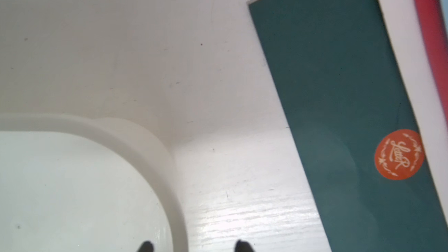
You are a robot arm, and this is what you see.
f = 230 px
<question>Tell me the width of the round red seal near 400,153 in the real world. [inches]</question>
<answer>It's about 1.1 in across.</answer>
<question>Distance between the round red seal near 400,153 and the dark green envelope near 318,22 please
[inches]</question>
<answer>About 3.6 in apart.</answer>
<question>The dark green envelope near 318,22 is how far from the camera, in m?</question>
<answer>Its depth is about 0.131 m.</answer>
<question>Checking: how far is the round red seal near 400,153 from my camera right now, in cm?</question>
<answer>I'd say 14.1 cm.</answer>
